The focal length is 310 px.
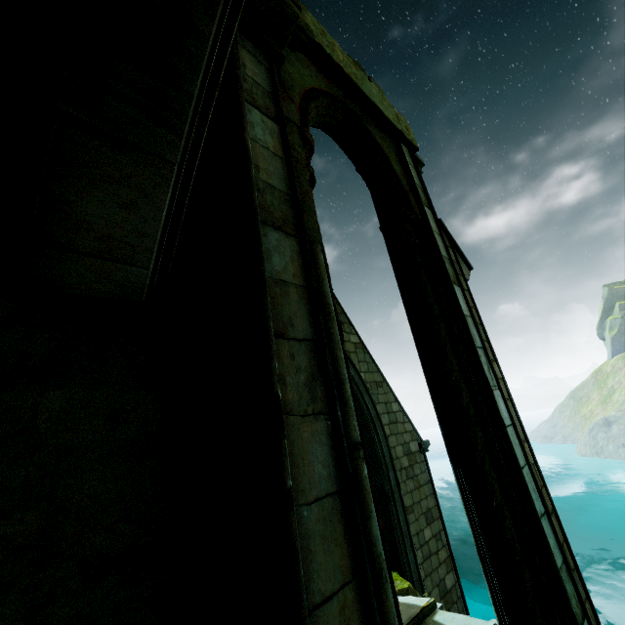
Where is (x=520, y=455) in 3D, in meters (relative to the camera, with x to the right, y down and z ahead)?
(2.51, 1.73, 3.79)

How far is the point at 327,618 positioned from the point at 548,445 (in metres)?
70.7

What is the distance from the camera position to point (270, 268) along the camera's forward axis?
195 cm

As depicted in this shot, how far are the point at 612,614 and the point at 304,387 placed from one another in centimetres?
3776

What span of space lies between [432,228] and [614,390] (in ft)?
216

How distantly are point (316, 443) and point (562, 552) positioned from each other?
3.88 m

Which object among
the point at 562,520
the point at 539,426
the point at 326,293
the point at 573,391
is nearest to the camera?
the point at 326,293

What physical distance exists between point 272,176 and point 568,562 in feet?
16.7

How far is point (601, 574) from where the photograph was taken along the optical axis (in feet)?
82.7

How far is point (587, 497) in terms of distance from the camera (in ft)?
112

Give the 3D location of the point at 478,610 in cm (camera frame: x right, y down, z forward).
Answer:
(775, 1398, 1464)

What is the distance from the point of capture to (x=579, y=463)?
39156 mm

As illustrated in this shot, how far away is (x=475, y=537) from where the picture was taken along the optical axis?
3.75 metres

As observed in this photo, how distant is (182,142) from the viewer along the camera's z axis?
5.51 feet

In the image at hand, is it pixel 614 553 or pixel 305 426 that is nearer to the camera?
pixel 305 426

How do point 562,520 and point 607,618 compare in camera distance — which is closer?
point 607,618

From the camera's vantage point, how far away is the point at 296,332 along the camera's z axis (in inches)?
74.5

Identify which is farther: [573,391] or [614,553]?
[573,391]

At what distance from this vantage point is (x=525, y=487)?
3.49m

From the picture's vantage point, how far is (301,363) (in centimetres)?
182

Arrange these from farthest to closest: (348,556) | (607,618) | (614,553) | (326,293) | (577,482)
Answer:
1. (577,482)
2. (614,553)
3. (607,618)
4. (326,293)
5. (348,556)

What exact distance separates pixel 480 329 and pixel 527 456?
1.82 m

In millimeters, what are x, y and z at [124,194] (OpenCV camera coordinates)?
(-950, -595, 1579)
